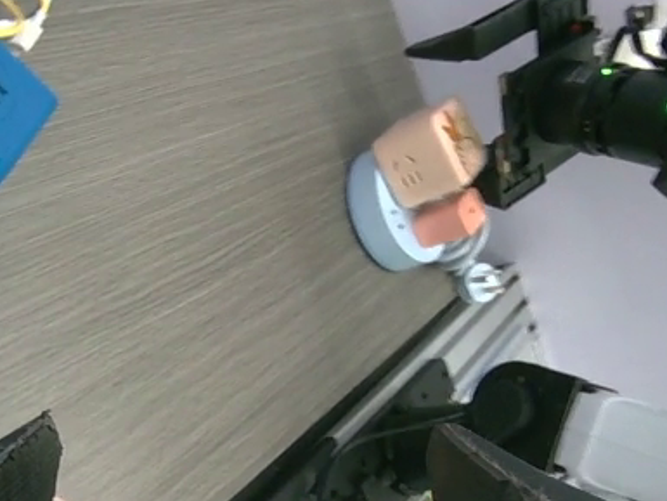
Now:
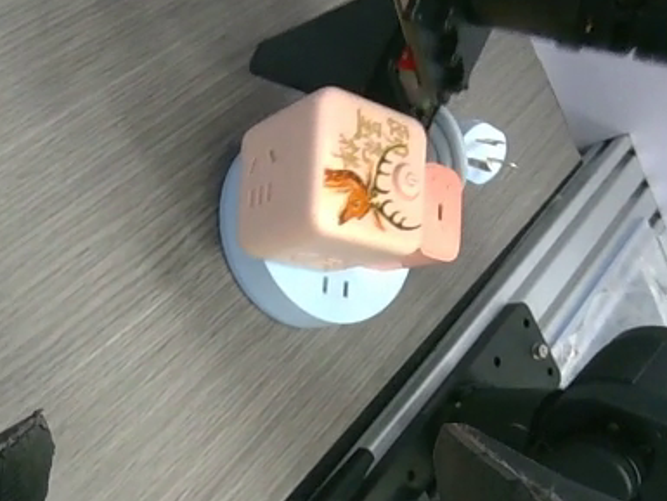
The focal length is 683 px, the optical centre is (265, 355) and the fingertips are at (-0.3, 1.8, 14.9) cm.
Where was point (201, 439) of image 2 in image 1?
[228, 393]
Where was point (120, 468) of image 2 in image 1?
[175, 397]
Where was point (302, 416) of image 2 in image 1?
[295, 397]
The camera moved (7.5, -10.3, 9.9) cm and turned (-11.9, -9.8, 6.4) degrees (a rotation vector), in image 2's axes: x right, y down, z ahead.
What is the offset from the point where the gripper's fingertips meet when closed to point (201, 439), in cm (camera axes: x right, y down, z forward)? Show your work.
Same point in image 1: (228, 393)
Lens distortion: small
Without the rotation = (228, 393) rotated by (11.9, 9.8, -6.4) degrees = (342, 247)
Shift in y = 247 - 439 = -192 px
Pixels from centre = 247 - 355 = -108 px
Depth = (focal length * move down - pixels from centre * move ahead) / shift = (683 * (-10.3) - (-108) * 9.9) / (-192) = (-7034.9 - (-1069.2)) / (-192) = -5965.7 / (-192) = 31.1 cm
Right of the camera = (x - centre x) * depth / focal length = (201 - 265) * 31.1 / 683 = -2.9 cm
Down from the camera = (y - centre y) * depth / focal length = (439 - 355) * 31.1 / 683 = 3.8 cm
From the fingertips = (right, down, depth) - fingertips = (-2.9, 3.8, 31.1) - (-0.3, 1.8, 14.9) = (-2.6, 2.0, 16.2) cm
Between the fingers? no
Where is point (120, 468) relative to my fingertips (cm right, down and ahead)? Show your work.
Same point in image 1: (175, 397)
Lens distortion: small
Without the rotation = (175, 397) rotated by (11.9, 9.8, -6.4) degrees = (290, 258)
Shift in y = 258 - 468 = -210 px
Pixels from centre = 258 - 355 = -97 px
Depth = (focal length * move down - pixels from centre * move ahead) / shift = (683 * (-10.3) - (-97) * 9.9) / (-210) = (-7034.9 - (-960.3)) / (-210) = -6074.6 / (-210) = 28.9 cm
Right of the camera = (x - centre x) * depth / focal length = (120 - 265) * 28.9 / 683 = -6.1 cm
Down from the camera = (y - centre y) * depth / focal length = (468 - 355) * 28.9 / 683 = 4.8 cm
From the fingertips = (right, down, depth) - fingertips = (-6.1, 4.8, 28.9) - (-0.3, 1.8, 14.9) = (-5.8, 3.0, 14.0) cm
Between the fingers? no
